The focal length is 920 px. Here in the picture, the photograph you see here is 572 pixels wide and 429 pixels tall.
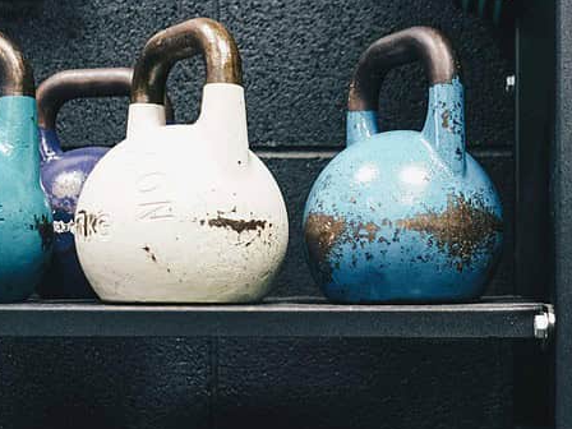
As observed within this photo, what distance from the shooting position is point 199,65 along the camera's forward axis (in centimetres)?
145

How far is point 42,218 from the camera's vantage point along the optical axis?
101 cm

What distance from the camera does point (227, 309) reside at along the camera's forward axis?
87cm

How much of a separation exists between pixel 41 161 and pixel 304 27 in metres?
0.47

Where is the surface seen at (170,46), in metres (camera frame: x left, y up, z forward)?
(0.13, 0.18, 1.06)

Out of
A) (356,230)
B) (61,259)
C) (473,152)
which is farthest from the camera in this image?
(473,152)

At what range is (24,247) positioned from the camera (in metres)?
0.98

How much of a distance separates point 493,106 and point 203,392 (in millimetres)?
623

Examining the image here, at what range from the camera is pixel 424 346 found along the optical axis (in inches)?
54.0

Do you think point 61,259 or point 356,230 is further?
point 61,259

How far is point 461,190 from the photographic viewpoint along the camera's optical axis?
3.10ft

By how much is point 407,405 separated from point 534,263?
13.5 inches

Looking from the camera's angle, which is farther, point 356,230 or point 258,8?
point 258,8

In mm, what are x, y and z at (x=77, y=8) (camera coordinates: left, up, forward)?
(317, 315, 1493)

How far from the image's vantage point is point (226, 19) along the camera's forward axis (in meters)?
1.46

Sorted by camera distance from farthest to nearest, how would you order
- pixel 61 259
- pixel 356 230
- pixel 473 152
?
pixel 473 152, pixel 61 259, pixel 356 230

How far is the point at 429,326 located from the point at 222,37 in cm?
39

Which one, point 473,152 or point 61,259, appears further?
point 473,152

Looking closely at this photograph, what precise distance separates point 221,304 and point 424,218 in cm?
22

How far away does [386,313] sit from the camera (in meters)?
0.85

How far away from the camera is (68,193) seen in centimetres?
114

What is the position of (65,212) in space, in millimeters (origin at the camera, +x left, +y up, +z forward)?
(258, 0, 1125)

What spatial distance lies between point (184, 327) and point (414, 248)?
239 millimetres
